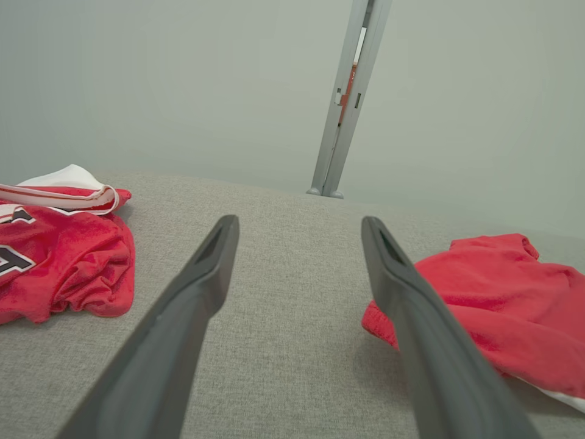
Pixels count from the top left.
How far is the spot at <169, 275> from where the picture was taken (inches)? around 10.4 inches
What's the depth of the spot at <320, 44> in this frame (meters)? around 0.634 meters
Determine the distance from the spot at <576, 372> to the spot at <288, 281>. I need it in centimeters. around 22.4 centimeters
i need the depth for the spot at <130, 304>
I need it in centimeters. around 23.3 centimeters
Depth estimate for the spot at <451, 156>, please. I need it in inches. around 31.1 inches
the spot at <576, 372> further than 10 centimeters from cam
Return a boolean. true
